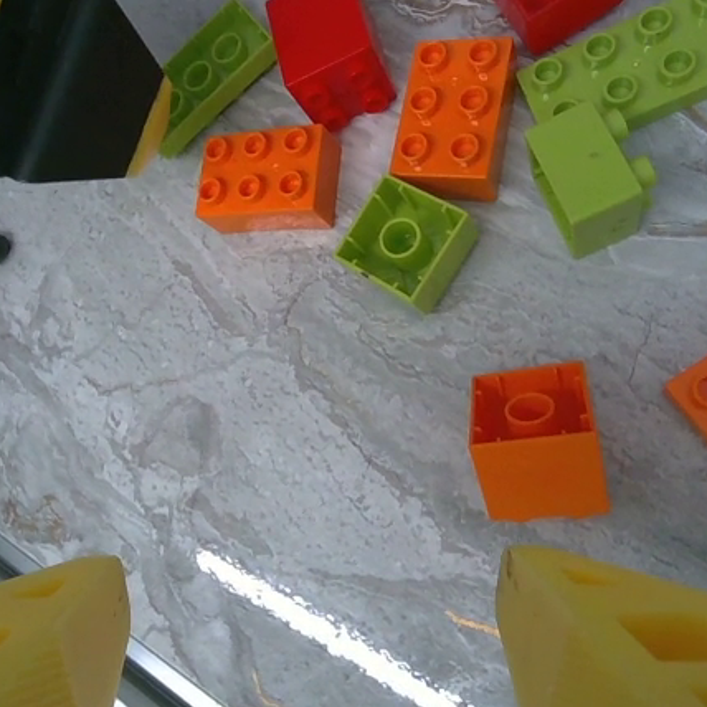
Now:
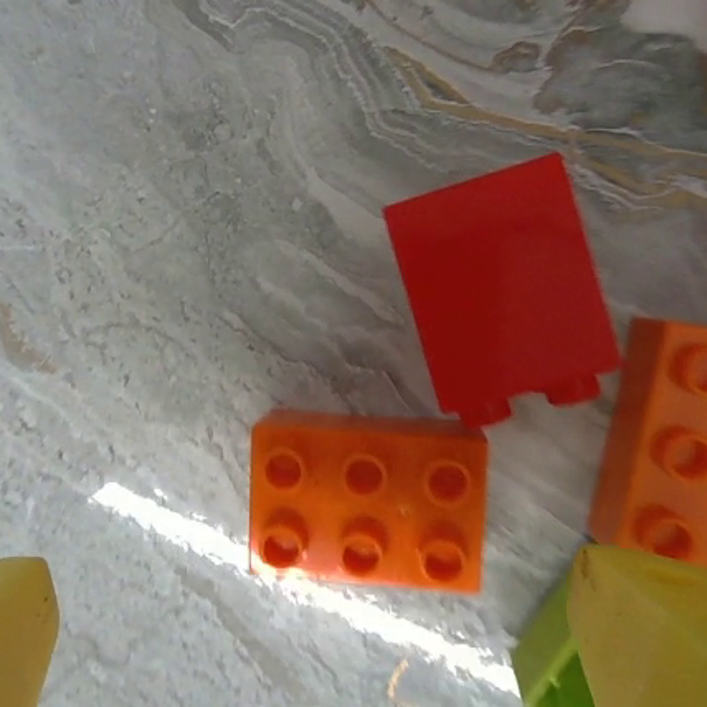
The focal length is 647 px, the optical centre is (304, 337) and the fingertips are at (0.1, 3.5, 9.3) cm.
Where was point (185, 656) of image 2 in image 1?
[171, 315]
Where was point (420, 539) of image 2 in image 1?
[280, 174]
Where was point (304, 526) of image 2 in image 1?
[224, 182]
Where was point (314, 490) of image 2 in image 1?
[229, 158]
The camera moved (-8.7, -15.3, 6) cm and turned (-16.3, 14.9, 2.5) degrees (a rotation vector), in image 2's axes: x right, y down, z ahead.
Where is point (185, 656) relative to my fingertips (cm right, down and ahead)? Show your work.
Same point in image 1: (171, 315)
Lens distortion: small
Without the rotation = (171, 315) rotated by (16.3, -14.9, -2.5) degrees = (-38, 122)
Shift in y = 122 - 656 = -534 px
Pixels from centre = 122 - 337 = -215 px
Depth = (focal length · move down - pixels from centre · move ahead) / shift = (647 · (-15.3) - (-215) · 6) / (-534) = (-9899.1 - (-1290)) / (-534) = -8609.1 / (-534) = 16.1 cm
Right of the camera = (x - centre x) · depth / focal length = (185 - 304) · 16.1 / 647 = -3.0 cm
Down from the camera = (y - centre y) · depth / focal length = (656 - 337) · 16.1 / 647 = 7.9 cm
From the fingertips = (right, down, depth) - fingertips = (-3.0, 7.9, 16.1) - (0.1, 3.5, 9.3) = (-3.1, 4.4, 6.8) cm
Is that point where the fingertips would close? no
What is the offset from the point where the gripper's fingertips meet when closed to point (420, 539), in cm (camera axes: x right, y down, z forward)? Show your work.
Same point in image 1: (280, 174)
Lens distortion: small
Without the rotation = (280, 174) rotated by (16.3, -14.9, -2.5) degrees = (77, -53)
Shift in y = -53 - 539 = -592 px
Pixels from centre = -53 - 337 = -390 px
Depth = (focal length · move down - pixels from centre · move ahead) / shift = (647 · (-15.3) - (-390) · 6) / (-592) = (-9899.1 - (-2340)) / (-592) = -7559.1 / (-592) = 12.8 cm
Right of the camera = (x - centre x) · depth / focal length = (420 - 304) · 12.8 / 647 = 2.3 cm
Down from the camera = (y - centre y) · depth / focal length = (539 - 337) · 12.8 / 647 = 4.0 cm
From the fingertips = (right, down, depth) - fingertips = (2.3, 4.0, 12.8) - (0.1, 3.5, 9.3) = (2.2, 0.5, 3.5) cm
Is that point where the fingertips would close? no
